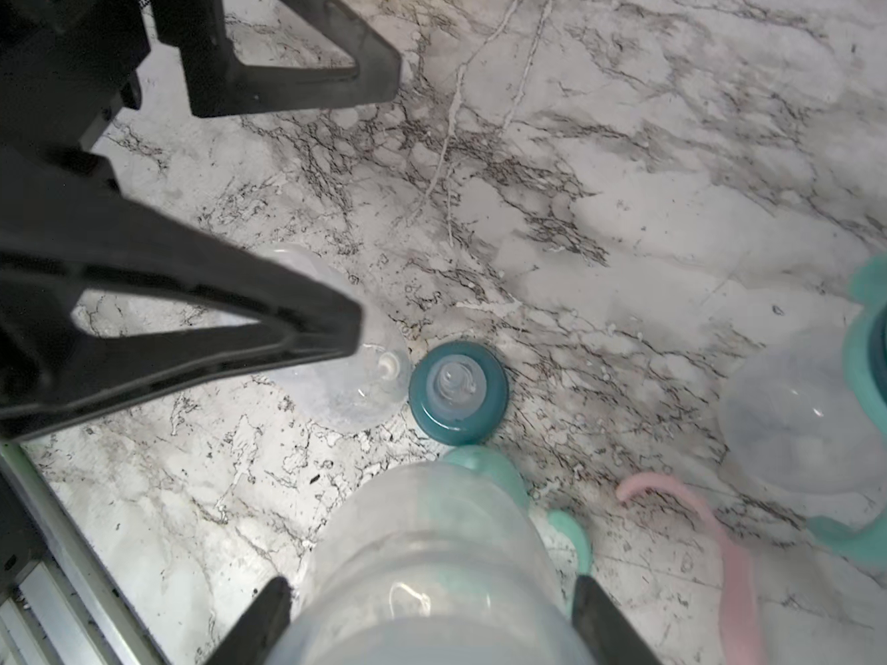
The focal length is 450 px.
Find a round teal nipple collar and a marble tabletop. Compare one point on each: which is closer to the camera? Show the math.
Round teal nipple collar: pixel (459, 395), depth: about 28.7 cm
Marble tabletop: pixel (641, 172), depth: about 34.8 cm
Compare the depths: 28.7 < 34.8
Closer: round teal nipple collar
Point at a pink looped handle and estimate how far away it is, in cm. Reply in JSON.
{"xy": [730, 586], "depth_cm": 26.0}
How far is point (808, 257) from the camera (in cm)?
31.0
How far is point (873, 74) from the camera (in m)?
0.345
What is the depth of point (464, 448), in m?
0.277
